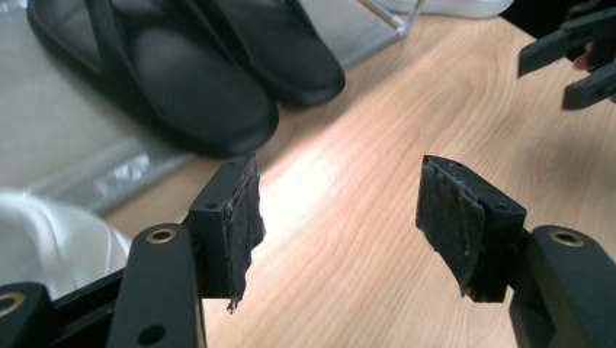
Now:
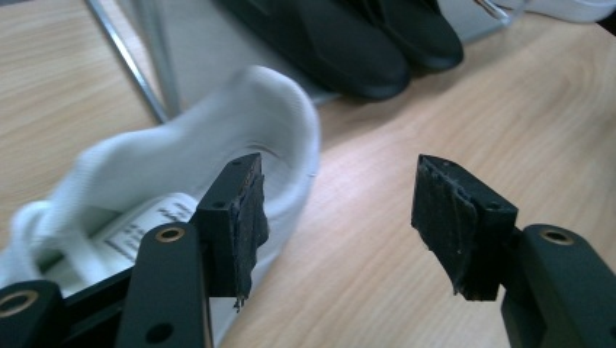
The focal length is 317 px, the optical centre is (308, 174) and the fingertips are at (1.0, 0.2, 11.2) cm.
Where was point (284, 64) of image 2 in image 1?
[134, 126]
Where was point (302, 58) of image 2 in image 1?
[151, 119]
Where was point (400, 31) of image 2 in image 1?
[267, 67]
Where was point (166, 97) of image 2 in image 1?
out of view
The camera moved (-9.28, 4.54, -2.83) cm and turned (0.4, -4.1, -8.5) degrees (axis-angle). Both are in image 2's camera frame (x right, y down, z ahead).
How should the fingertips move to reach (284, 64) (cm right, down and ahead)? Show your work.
Match in image 1: (134, 126)
Lens distortion: small
Without the rotation = (134, 126) rotated by (-0.4, 4.1, 8.5) degrees = (171, 107)
Disparity in x = 171 - 284 = -113 px
Pixels from centre = 171 - 308 = -137 px
Depth = (focal length × move right - pixels from centre × move ahead) / disparity = (317 × (-9.28) - (-137) × (-2.83)) / (-113) = (-2941.76 - 387.71) / (-113) = -3329.47 / (-113) = 29.5 cm
Right of the camera = (x - centre x) × depth / focal length = (284 - 308) × 29.5 / 317 = -2.2 cm
Down from the camera = (y - centre y) × depth / focal length = (64 - 174) × 29.5 / 317 = -10.2 cm
Offset = (right, down, depth) - fingertips = (-2.2, -10.2, 29.5) - (1.0, 0.2, 11.2) = (-3.2, -10.4, 18.3) cm
If I closed now, would that point be between the fingertips? no
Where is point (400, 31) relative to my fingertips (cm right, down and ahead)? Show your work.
Match in image 1: (267, 67)
Lens distortion: small
Without the rotation = (267, 67) rotated by (-0.4, 4.1, 8.5) degrees = (306, 67)
Disparity in x = 306 - 400 = -94 px
Pixels from centre = 306 - 308 = -2 px
Depth = (focal length × move right - pixels from centre × move ahead) / disparity = (317 × (-9.28) - (-2) × (-2.83)) / (-94) = (-2941.76 - 5.66) / (-94) = -2947.42 / (-94) = 31.4 cm
Right of the camera ≈ 9.2 cm
Down from the camera ≈ -14.3 cm
Offset = (right, down, depth) - fingertips = (9.2, -14.3, 31.4) - (1.0, 0.2, 11.2) = (8.2, -14.5, 20.2) cm
If I closed now, would that point be between the fingertips? no
